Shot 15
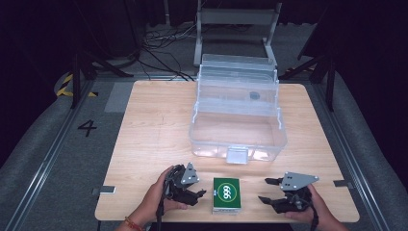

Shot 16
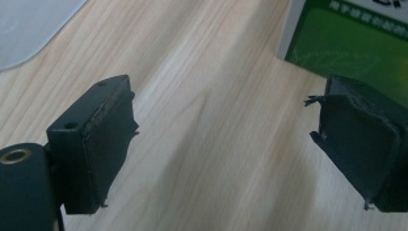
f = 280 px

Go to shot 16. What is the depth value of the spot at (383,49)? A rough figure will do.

approx. 10cm

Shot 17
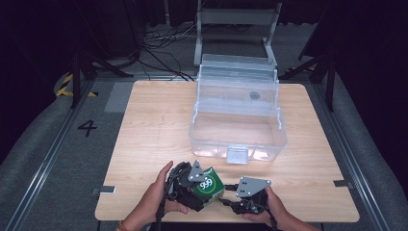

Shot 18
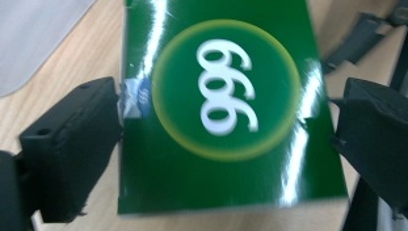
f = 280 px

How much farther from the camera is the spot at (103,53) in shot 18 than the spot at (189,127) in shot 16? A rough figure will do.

7cm

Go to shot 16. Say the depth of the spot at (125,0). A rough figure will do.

approx. 15cm

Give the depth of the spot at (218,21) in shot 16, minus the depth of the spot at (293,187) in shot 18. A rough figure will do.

5cm

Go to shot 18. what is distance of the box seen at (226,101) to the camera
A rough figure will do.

approx. 10cm

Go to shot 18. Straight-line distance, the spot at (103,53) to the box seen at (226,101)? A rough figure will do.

approx. 12cm

